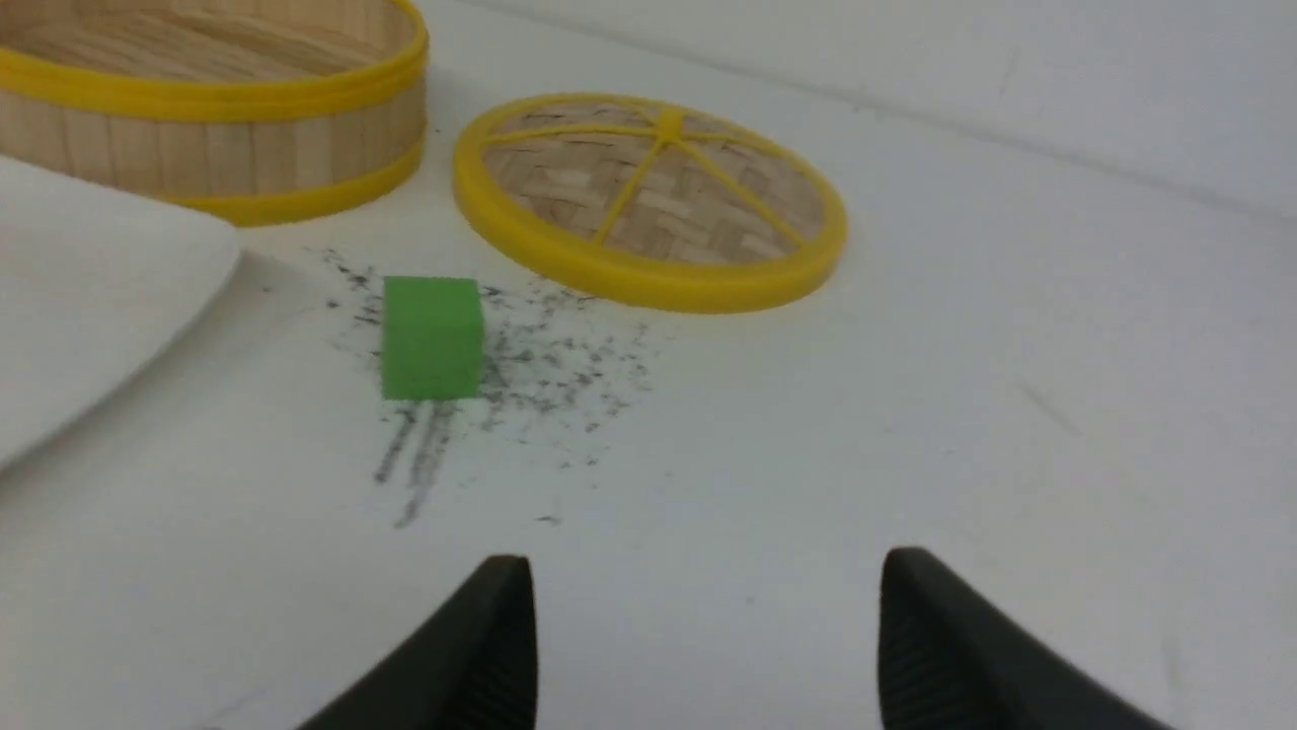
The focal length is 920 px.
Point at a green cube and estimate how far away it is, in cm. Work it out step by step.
Pixel: (434, 336)
Edges: (430, 398), (434, 278)
Apparent span = √((434 − 430)² + (398 − 278)²) = 120 px
Real span ≈ 4.6 cm
Distance from the camera = focal length × real span ÷ apparent span = 920 × 4.6 ÷ 120 = 35.3 cm
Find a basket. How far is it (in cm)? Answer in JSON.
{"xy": [231, 107], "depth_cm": 38.8}
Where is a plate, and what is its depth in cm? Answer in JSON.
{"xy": [119, 262], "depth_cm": 36.7}
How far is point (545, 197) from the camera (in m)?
0.46
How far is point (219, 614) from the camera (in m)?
0.26
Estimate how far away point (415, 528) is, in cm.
29.8
